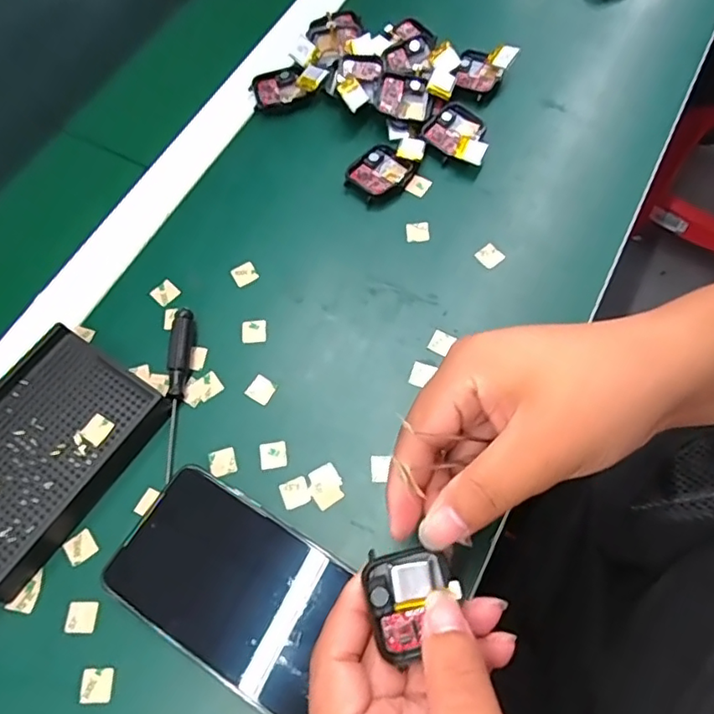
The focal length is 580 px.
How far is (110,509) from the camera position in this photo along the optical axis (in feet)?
1.108

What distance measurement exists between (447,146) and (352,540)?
0.942 feet

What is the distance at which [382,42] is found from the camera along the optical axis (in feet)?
1.536

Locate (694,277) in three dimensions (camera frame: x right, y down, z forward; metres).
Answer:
(0.719, -0.169, 1.214)

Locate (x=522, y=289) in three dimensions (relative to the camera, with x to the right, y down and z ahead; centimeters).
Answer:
(11.2, -4.5, 38.7)

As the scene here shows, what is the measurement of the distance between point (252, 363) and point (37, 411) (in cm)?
13.0

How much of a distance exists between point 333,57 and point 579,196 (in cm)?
22.6

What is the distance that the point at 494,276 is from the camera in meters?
0.390

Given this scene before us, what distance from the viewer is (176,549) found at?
0.316 meters

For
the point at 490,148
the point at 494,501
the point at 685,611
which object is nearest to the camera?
the point at 494,501

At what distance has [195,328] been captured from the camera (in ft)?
1.260

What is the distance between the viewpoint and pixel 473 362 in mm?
241

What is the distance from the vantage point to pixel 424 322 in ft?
1.241

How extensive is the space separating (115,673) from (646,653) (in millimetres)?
280

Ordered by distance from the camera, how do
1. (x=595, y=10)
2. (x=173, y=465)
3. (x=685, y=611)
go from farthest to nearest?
(x=595, y=10) > (x=173, y=465) > (x=685, y=611)

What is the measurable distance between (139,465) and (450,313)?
8.46 inches

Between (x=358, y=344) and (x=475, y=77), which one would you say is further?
(x=475, y=77)

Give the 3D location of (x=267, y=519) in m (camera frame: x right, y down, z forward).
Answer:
(-0.049, 0.090, 0.321)

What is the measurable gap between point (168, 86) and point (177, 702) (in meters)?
2.031

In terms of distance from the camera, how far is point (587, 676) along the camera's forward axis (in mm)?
362

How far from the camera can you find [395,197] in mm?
416

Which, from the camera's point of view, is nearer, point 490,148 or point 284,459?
point 284,459

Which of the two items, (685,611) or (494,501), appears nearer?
(494,501)
